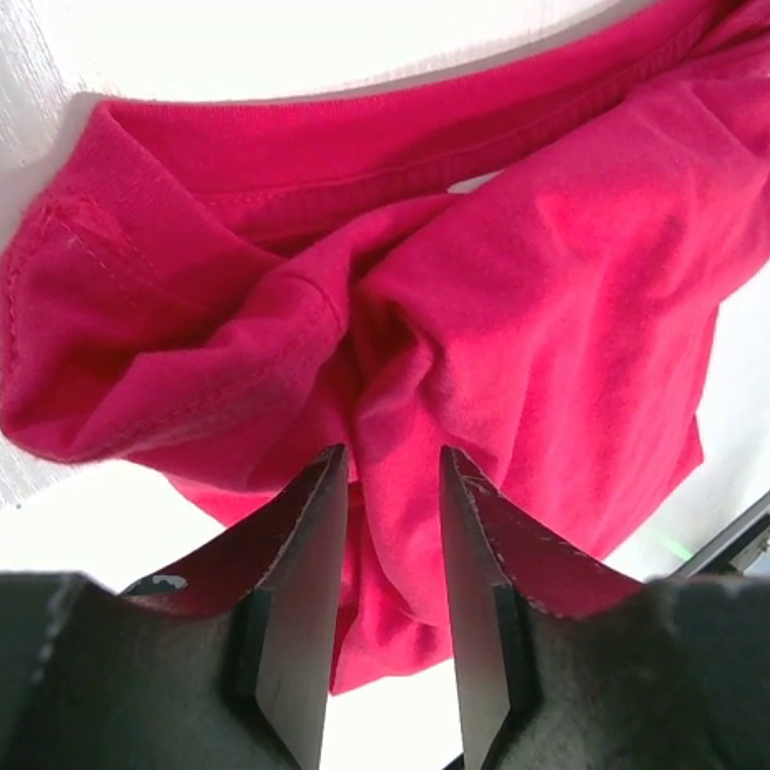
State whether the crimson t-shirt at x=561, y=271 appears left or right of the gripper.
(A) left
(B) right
(B) right

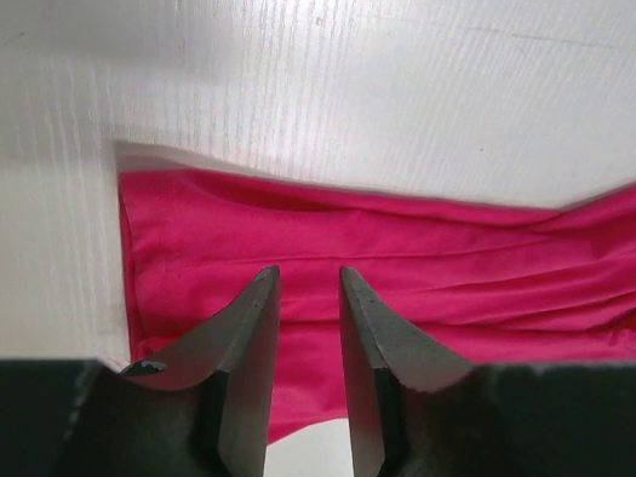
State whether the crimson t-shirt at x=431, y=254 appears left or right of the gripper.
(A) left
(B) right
(B) right

